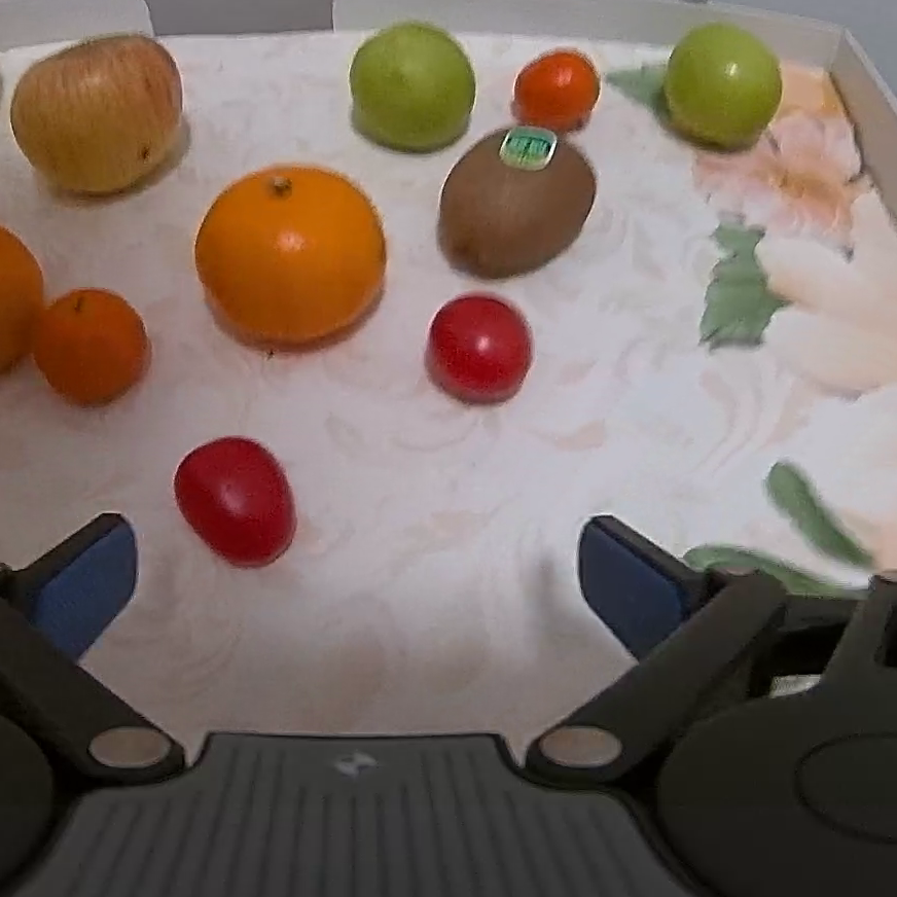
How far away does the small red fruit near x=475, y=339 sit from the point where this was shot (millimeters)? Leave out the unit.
225

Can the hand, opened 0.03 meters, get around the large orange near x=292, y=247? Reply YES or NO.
NO

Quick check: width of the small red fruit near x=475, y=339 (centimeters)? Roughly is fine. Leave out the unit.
3

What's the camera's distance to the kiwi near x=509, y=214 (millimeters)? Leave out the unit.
253

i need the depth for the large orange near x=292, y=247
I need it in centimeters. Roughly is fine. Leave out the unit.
23

